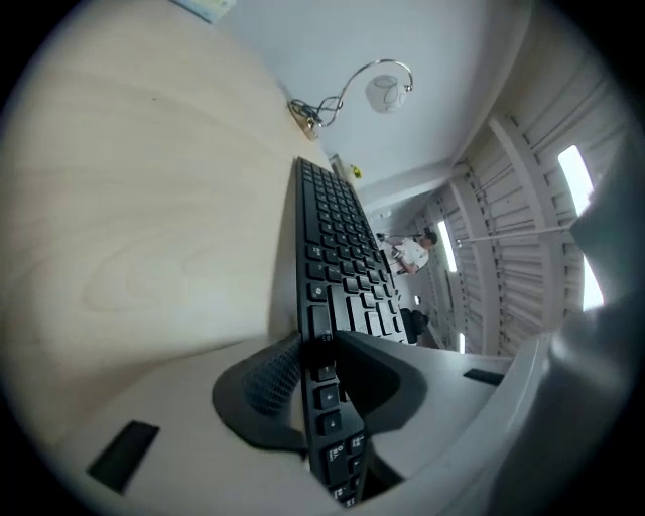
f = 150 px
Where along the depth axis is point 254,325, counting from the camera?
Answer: 0.101 m
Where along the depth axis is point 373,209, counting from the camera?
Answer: 3.116 m
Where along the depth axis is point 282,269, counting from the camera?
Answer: 0.148 m
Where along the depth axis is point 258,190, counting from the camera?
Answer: 0.148 m
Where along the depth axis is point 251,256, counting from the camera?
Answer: 0.119 m
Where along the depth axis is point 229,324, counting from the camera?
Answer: 0.084 m
